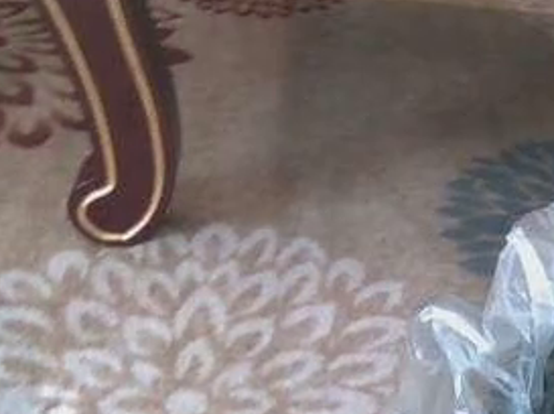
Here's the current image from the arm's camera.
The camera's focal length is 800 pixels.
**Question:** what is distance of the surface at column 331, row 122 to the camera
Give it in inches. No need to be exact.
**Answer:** 38 inches

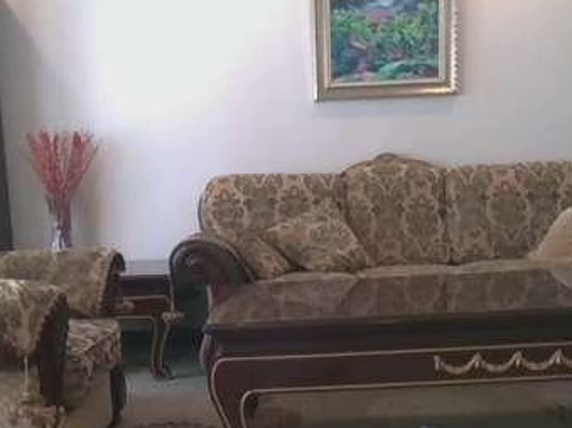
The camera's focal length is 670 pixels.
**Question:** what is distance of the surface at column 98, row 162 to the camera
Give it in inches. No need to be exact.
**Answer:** 151 inches

